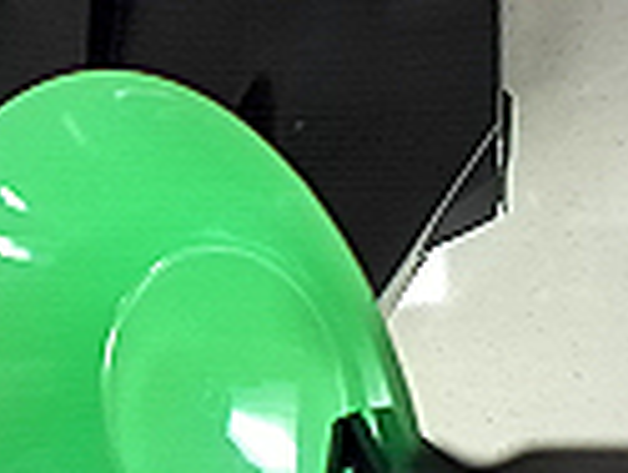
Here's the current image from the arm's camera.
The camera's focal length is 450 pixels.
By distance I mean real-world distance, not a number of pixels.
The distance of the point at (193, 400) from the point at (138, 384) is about 1.0 inches.
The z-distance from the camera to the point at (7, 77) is 20.4 inches.
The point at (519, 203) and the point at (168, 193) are 23.6 inches apart.
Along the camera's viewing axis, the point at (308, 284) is 6.1 inches out.
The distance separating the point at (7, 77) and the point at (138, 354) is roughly 19.7 inches.
